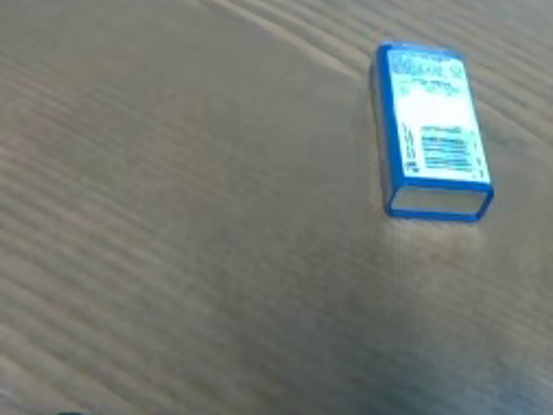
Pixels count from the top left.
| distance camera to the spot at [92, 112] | 28 centimetres |
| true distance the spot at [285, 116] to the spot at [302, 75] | 3 centimetres |
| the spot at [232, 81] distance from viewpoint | 30 centimetres |
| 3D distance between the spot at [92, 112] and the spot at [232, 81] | 6 centimetres |
